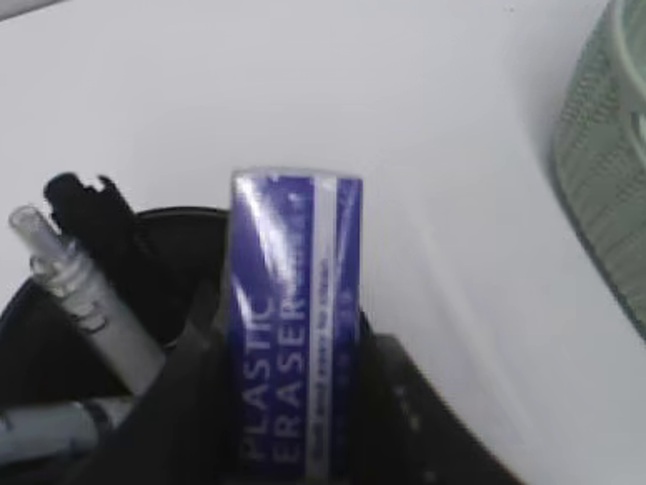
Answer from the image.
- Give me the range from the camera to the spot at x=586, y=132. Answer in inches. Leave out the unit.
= 9.8
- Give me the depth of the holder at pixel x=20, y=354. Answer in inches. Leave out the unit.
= 6.8
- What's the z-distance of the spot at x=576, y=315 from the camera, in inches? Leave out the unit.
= 11.3
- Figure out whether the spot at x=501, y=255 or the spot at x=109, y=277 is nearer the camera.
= spot at x=109, y=277
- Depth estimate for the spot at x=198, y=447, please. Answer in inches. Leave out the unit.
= 3.6
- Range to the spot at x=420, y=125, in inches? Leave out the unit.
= 11.9
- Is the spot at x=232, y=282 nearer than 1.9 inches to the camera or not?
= No.
